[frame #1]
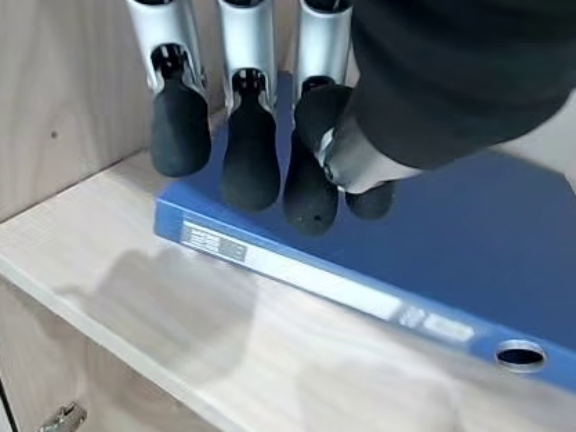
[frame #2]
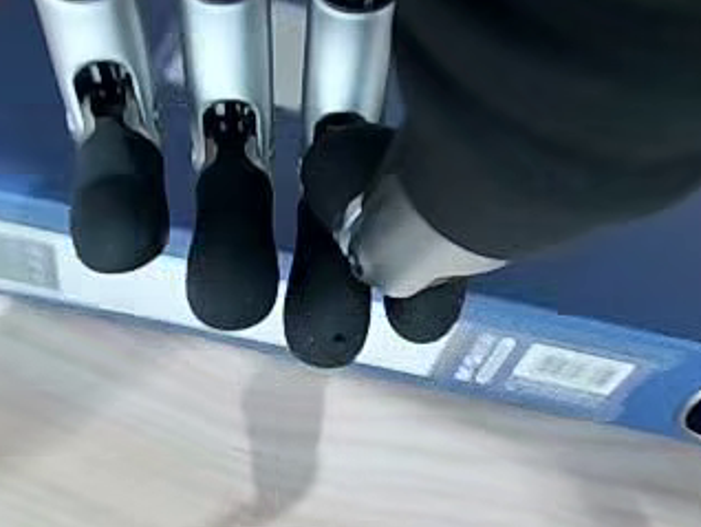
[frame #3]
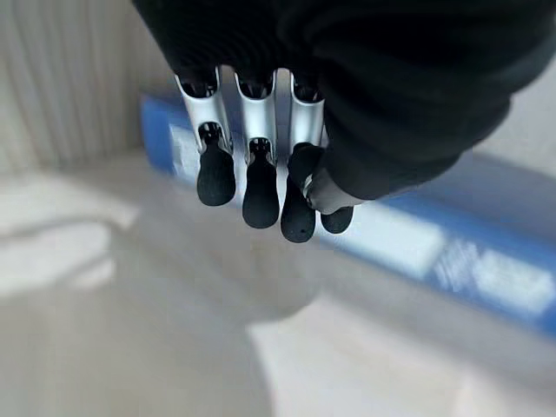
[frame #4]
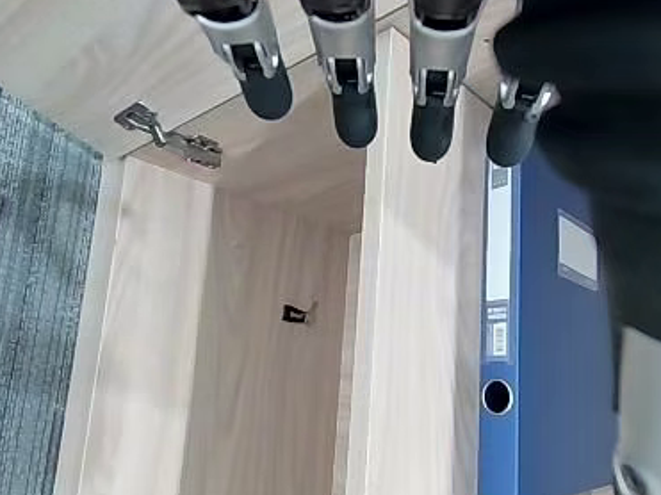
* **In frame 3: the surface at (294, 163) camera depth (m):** 0.127
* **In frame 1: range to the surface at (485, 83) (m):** 0.057
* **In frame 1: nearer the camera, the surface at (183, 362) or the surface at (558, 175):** surface at (183, 362)
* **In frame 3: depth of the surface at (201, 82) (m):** 0.112
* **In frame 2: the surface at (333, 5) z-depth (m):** 0.121
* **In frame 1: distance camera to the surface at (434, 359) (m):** 0.252
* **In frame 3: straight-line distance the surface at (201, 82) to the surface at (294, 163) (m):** 0.051
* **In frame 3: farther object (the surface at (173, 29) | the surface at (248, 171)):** surface at (248, 171)
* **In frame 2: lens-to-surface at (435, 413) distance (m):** 0.171
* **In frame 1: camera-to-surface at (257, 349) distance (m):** 0.224
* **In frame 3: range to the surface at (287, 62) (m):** 0.077
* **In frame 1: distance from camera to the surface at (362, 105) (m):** 0.080
